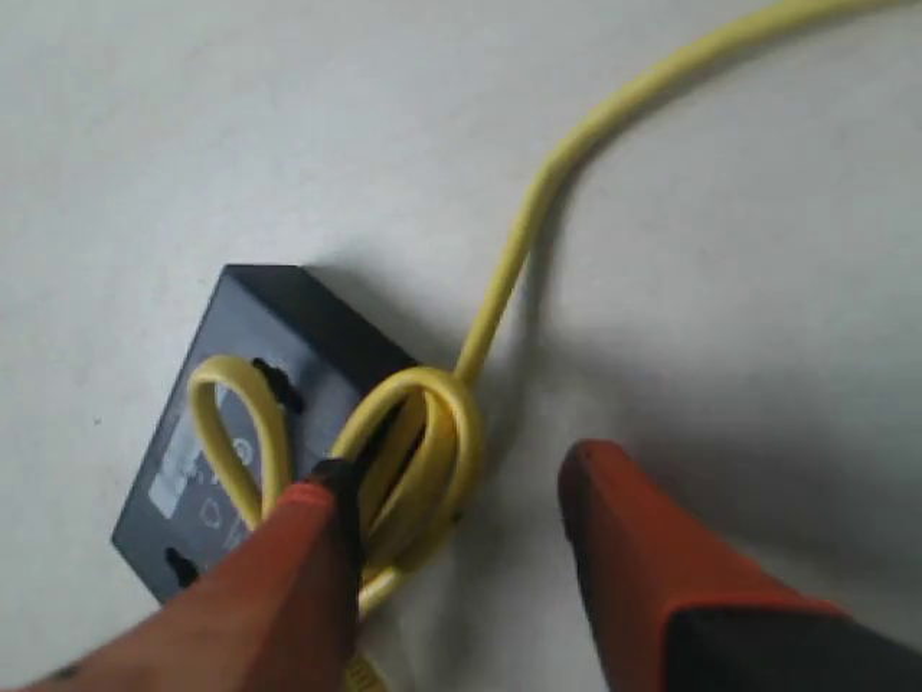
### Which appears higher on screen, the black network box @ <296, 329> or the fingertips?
The black network box @ <296, 329>.

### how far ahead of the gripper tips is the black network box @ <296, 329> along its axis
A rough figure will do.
Roughly 4 centimetres.

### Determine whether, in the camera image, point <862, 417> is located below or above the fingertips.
Above.

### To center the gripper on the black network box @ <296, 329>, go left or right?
Left.

